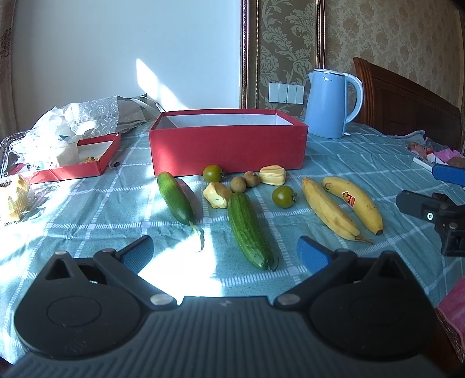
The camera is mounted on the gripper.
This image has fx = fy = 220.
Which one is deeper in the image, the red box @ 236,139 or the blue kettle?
The blue kettle.
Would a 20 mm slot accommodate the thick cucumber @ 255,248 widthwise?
No.
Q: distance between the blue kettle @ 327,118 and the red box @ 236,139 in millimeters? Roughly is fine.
431 mm.
